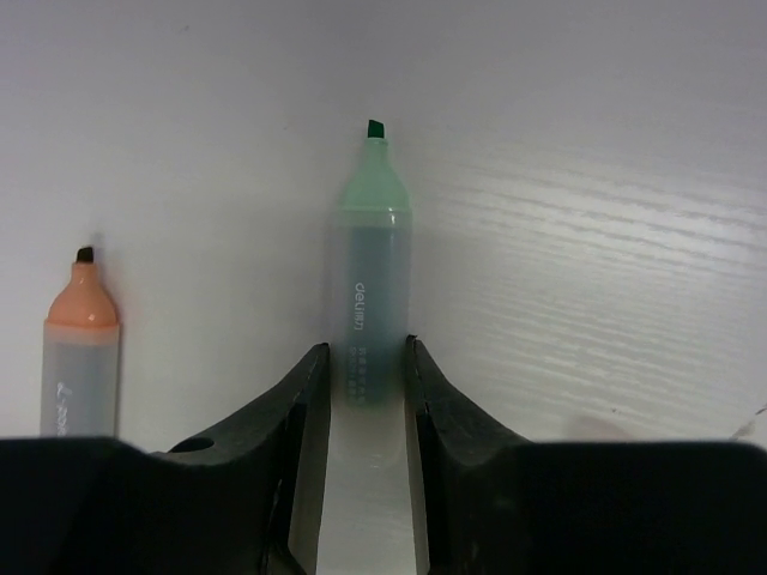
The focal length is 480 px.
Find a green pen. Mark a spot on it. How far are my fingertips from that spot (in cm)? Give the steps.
Where the fingertips would meet: pixel (369, 352), depth ≈ 14.9 cm
Green pen: pixel (374, 216), depth ≈ 13.6 cm
Forward = object depth − fingertip depth = 13.6 − 14.9 = -1.3 cm
Right of the fingertips ≈ 0.2 cm
Down from the fingertips ≈ -4.1 cm
Total distance = √(forward² + right² + down²) = √((-1.3)² + 0.2² + (-4.1)²) = 4.3 cm
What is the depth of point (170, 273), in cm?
15.8
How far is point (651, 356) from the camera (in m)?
0.142
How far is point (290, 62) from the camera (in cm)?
14.6
